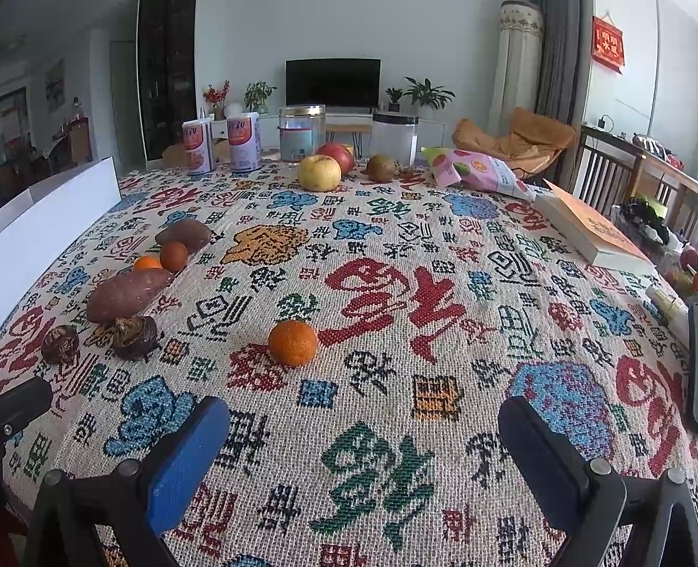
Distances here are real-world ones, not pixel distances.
- distance from the point at column 582, row 134 to the point at column 224, row 245: 8.3 ft
- the point at column 224, row 245 camera depth: 1.1 ft
- the point at column 483, row 97 camera depth: 7.9 ft
- distance from camera to the point at column 582, row 134: 5.5 ft
- the point at column 448, row 137 or the point at column 393, row 316 in front: the point at column 393, row 316
- the point at column 416, row 73 depth value: 7.9 ft
- measured distance the point at column 483, row 97 to the point at column 393, row 316: 10.0 ft
- distance from camera to the point at column 245, row 428: 0.5 ft
